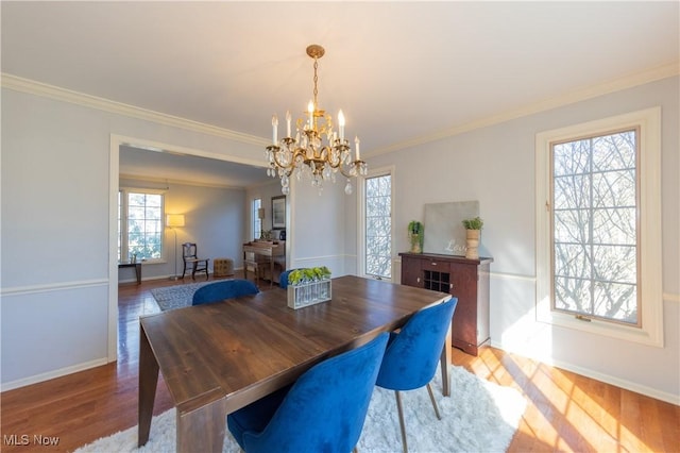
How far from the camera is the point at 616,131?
2236 millimetres

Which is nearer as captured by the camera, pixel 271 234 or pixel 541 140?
pixel 541 140

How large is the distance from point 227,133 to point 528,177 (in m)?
3.39

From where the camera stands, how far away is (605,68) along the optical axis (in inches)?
79.7

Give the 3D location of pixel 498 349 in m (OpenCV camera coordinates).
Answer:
(1.70, 1.31, 2.84)

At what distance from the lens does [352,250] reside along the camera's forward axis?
4543mm

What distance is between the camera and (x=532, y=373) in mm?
2377

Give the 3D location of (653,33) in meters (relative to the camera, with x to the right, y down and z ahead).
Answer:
(1.96, -1.20, 1.66)

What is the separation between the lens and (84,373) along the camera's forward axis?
2381 mm

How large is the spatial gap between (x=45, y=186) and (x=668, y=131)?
505cm

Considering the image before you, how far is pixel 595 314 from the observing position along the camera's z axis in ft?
7.66

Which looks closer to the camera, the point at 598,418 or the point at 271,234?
the point at 598,418

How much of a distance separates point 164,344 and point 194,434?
55cm

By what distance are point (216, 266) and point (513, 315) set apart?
6375 millimetres

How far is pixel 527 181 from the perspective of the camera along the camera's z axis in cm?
267

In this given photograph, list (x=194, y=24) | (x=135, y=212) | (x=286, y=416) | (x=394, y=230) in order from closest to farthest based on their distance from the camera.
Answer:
(x=286, y=416) → (x=194, y=24) → (x=394, y=230) → (x=135, y=212)

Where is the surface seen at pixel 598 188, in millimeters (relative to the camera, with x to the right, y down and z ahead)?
(2264, -330, 2324)

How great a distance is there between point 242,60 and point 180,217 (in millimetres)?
5729

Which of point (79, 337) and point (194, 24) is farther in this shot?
point (79, 337)

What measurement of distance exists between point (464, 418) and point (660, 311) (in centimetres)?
174

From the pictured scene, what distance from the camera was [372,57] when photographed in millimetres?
1881

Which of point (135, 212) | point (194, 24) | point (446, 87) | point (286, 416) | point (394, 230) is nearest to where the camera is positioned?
point (286, 416)

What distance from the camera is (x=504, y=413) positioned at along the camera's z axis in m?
1.86
